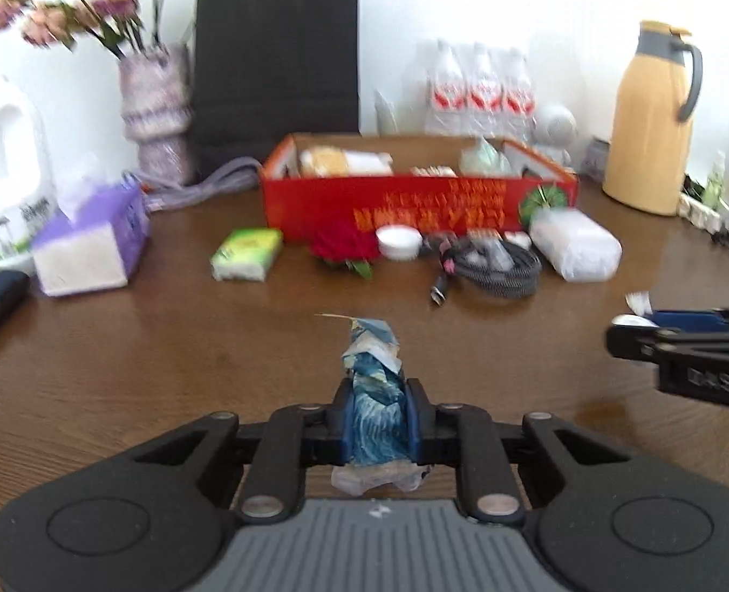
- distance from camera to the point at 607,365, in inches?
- Estimated at 9.4in.
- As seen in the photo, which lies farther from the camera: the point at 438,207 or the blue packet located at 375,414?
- The farther one is the point at 438,207.
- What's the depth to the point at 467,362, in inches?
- I'd estimate 9.8in.
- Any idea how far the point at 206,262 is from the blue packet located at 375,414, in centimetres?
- My estimate is 30.1cm.
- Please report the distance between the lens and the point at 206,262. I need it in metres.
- Its depth is about 0.368m.
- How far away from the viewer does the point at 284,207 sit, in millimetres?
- It's about 373mm away.
